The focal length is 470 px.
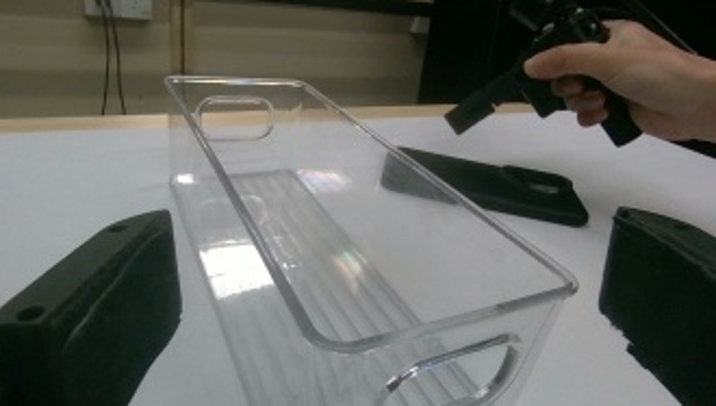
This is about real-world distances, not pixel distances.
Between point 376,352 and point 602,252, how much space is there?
0.906 ft

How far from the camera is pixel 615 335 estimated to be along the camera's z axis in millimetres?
257

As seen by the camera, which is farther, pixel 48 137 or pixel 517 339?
pixel 48 137

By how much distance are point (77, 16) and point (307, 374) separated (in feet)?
4.76

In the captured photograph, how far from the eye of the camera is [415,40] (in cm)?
195.9

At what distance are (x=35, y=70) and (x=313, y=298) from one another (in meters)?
1.37

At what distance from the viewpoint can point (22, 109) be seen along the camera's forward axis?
1.27 metres

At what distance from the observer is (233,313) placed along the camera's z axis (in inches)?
8.02

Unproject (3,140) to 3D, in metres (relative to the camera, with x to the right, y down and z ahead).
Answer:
(-0.275, -0.049, 0.353)

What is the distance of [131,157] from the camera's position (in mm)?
360

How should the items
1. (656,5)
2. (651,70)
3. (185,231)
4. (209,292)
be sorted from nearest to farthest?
(209,292) → (185,231) → (651,70) → (656,5)

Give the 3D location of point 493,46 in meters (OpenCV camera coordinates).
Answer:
(0.446, -0.515, 1.559)

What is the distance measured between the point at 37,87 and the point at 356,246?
4.454 ft

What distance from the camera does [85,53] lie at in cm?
128.8

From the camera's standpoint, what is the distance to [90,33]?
1272 mm

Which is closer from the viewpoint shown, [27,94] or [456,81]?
[27,94]

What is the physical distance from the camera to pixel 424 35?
1.98m

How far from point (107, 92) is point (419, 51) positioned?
1.23 metres

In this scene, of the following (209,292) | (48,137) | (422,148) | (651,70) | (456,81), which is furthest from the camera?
(456,81)

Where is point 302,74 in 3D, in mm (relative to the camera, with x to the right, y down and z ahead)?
(-207, -475, 1741)

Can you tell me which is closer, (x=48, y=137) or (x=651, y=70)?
(x=651, y=70)

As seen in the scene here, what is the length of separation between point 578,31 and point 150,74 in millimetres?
1359

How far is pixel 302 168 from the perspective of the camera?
1.167ft
